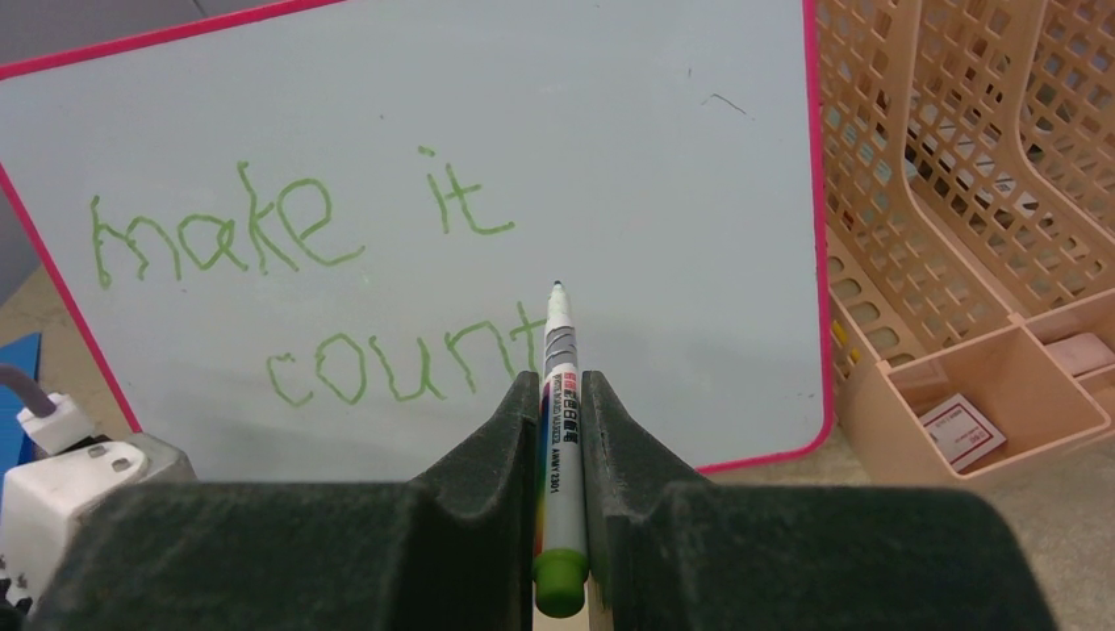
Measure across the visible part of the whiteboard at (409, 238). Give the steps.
Physical span ~ 42.1 cm
Edge pixels: (42, 253), (817, 222)
Span in pixels = sqrt((817 - 42)**2 + (253 - 222)**2) = 776 px
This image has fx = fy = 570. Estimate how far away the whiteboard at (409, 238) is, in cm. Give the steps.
Distance = focal length * physical span / span in pixels = 570 * 42.1 / 776 = 30.9 cm
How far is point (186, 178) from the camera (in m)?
0.296
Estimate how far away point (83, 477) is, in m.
0.223
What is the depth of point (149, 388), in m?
0.338
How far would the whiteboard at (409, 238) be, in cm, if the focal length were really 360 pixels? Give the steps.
Distance = focal length * physical span / span in pixels = 360 * 42.1 / 776 = 19.5 cm
